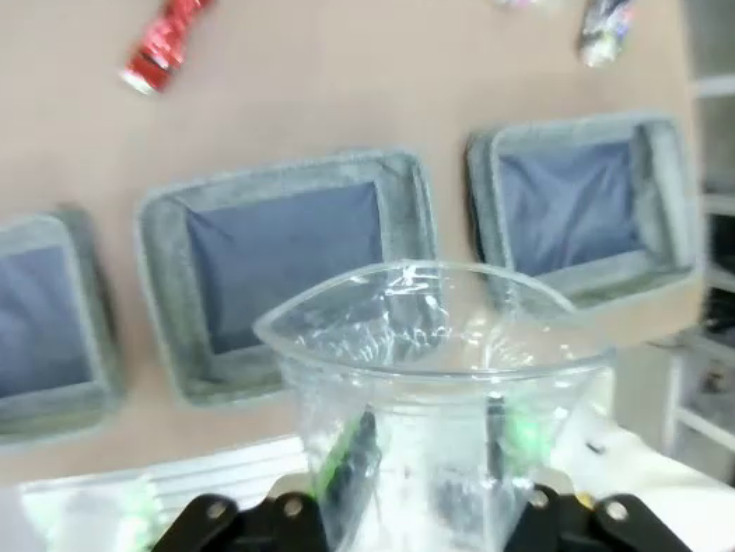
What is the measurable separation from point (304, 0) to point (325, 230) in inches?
10.26

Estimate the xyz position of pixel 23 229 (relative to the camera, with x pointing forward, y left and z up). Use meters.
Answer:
(0.465, 0.377, 0.057)

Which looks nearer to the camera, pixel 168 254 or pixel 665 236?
pixel 168 254

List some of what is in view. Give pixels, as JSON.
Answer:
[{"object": "cup", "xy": [436, 398]}]

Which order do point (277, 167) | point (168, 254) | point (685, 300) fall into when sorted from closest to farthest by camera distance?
1. point (277, 167)
2. point (168, 254)
3. point (685, 300)

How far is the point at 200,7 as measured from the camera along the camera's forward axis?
44.7cm

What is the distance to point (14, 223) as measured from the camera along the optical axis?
1.311 ft

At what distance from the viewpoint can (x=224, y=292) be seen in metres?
0.54

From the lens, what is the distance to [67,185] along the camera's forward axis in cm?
48.1

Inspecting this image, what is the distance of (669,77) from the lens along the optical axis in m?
0.63

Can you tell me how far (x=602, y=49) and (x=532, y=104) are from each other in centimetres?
12.5

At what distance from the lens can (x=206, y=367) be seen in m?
0.54

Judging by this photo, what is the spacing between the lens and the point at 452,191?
581 millimetres

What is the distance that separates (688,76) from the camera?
24.96 inches

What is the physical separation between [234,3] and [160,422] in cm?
48.0

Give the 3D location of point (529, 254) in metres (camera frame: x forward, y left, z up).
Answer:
(0.610, -0.201, 0.029)

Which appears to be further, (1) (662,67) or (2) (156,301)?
(1) (662,67)

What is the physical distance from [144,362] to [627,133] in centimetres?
67.0
